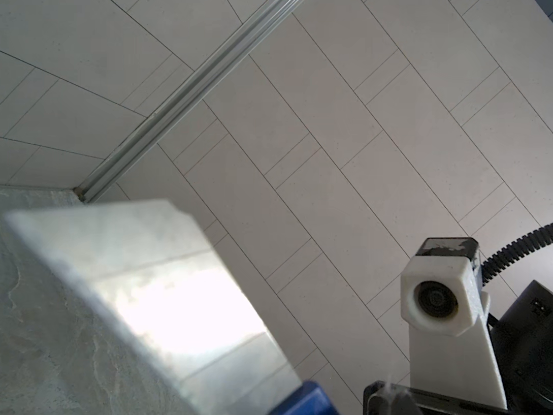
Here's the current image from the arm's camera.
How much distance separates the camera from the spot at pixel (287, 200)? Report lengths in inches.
Looks like 28.6 inches.
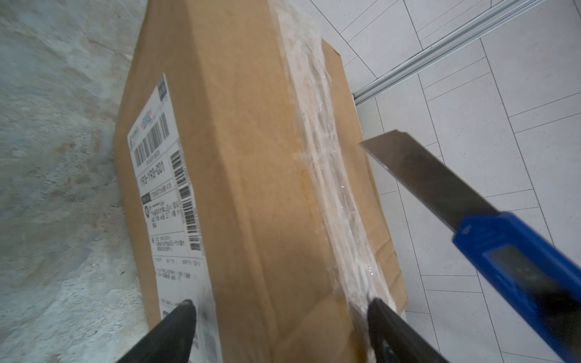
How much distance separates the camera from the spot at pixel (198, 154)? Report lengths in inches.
Looks like 3.0 inches.
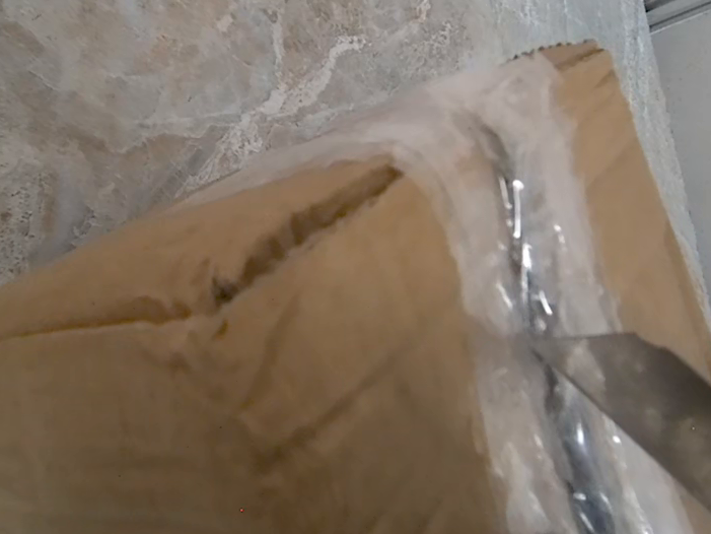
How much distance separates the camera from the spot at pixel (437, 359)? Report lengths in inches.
Looks like 3.5 inches.
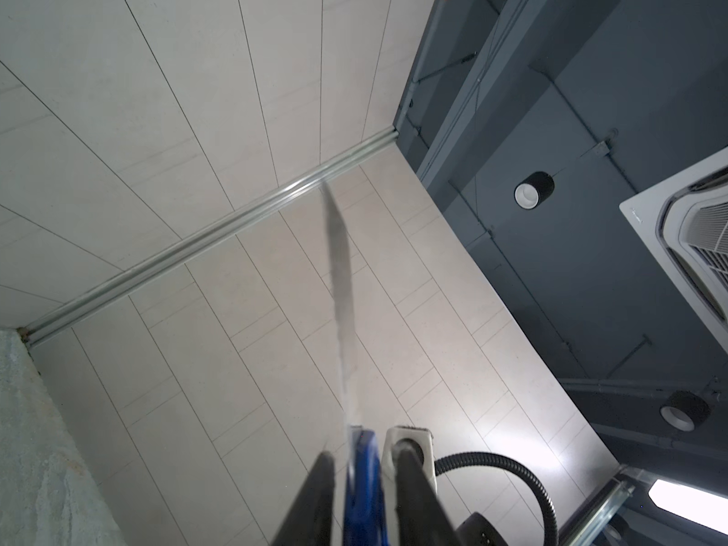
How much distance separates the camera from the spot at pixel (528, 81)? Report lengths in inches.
Looks like 82.8 inches.
